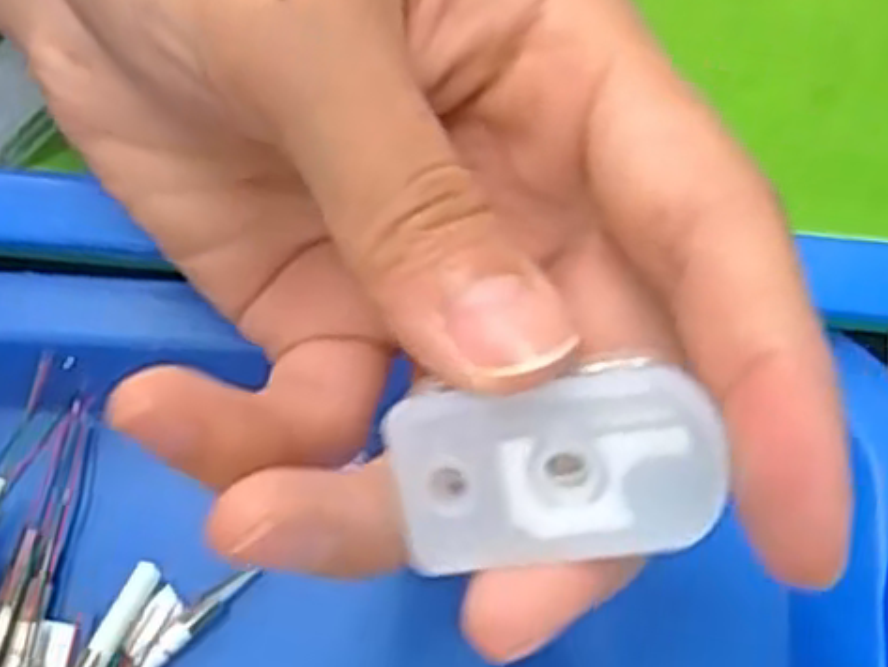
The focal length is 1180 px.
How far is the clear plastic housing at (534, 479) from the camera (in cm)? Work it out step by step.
Endpoints: (395, 485), (727, 444)
Real size ≈ 3.9 cm
Size in pixels = √((727 − 395)² + (485 − 444)²) = 335 px
Distance = focal length × real size / size in pixels = 1180 × 3.9 / 335 = 13.7 cm
